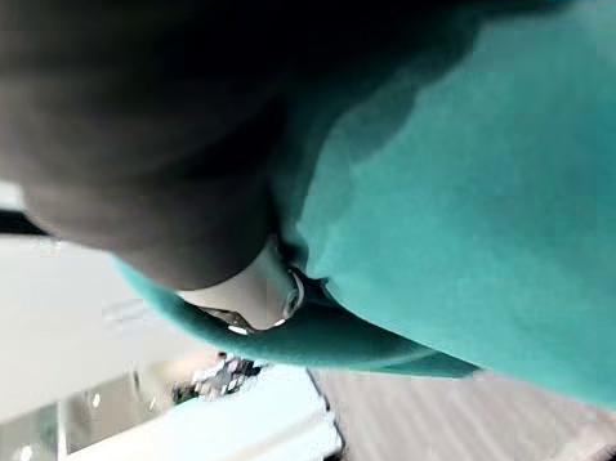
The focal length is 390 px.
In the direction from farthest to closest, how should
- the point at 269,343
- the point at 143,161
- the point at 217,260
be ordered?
the point at 269,343 → the point at 217,260 → the point at 143,161

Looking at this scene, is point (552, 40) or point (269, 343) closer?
point (552, 40)

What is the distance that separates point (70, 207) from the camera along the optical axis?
66 millimetres

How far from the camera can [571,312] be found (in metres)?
0.081

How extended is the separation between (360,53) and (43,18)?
0.042m

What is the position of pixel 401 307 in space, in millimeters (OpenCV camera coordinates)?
(22, 18, 87)

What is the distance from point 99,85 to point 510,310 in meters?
0.089

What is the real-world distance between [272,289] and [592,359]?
78 mm

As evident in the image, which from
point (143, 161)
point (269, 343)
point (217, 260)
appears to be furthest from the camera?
point (269, 343)

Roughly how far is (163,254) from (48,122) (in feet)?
0.095

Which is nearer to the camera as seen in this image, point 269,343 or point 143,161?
point 143,161

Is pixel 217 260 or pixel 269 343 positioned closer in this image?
pixel 217 260

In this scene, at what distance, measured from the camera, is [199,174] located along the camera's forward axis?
6.4cm

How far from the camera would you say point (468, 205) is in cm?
8.0

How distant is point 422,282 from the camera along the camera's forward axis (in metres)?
0.081

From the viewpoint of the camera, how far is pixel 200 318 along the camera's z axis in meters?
0.107

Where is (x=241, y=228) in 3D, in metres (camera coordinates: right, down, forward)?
(-0.013, 0.000, 0.076)

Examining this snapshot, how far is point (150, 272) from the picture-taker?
3.24 inches

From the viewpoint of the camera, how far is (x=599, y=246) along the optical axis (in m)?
0.072

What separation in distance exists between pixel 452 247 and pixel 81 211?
68 mm

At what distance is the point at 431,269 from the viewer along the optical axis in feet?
0.261

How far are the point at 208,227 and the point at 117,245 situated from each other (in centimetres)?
1.6

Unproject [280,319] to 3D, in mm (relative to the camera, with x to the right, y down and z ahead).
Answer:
(-7, 24, 102)
